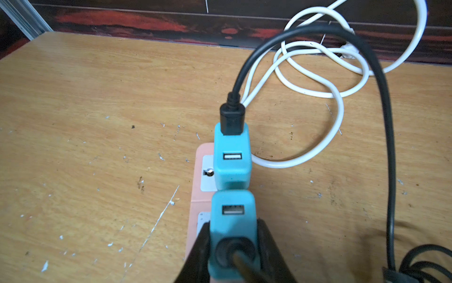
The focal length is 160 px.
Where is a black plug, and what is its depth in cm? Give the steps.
Location: (233, 108)
Edge pixels: (220, 113), (244, 113)
Apparent size = 244 − 220 = 24 px
Physical size ≈ 1.5 cm
Distance = focal length × physical size ÷ apparent size = 160 × 1.5 ÷ 24 = 10.0 cm
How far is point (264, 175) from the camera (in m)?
0.175
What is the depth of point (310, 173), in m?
0.174
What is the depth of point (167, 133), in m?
0.210
